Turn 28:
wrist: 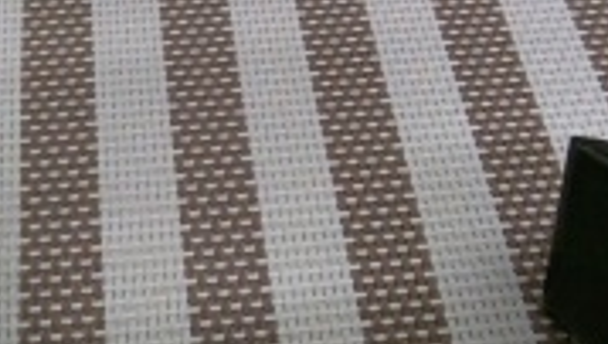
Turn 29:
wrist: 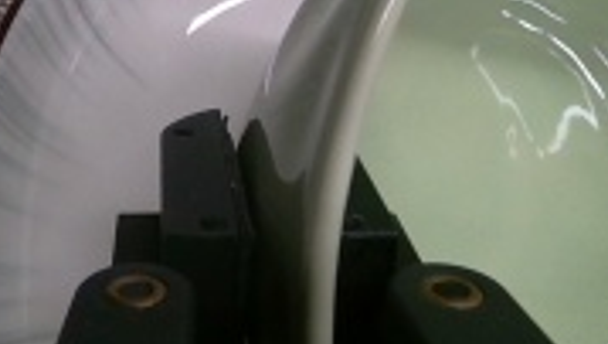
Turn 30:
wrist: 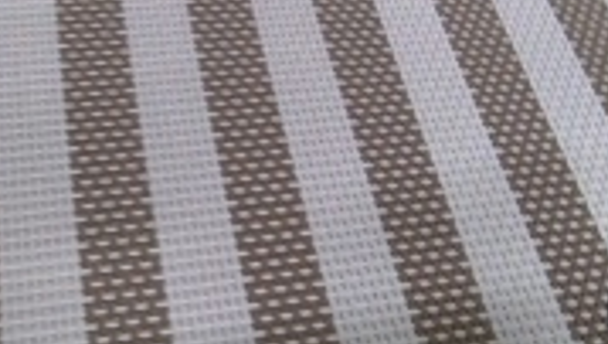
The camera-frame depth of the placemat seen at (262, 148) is 11.5 cm.
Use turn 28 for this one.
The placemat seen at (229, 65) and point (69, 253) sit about 3.8 cm from each other.
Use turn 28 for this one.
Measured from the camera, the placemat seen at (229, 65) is 11.5 cm away.
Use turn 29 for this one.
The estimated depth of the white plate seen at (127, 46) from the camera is 12.9 cm.
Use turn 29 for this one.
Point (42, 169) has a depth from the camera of 11.5 cm.
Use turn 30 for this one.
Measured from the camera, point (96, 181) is 10.6 cm away.
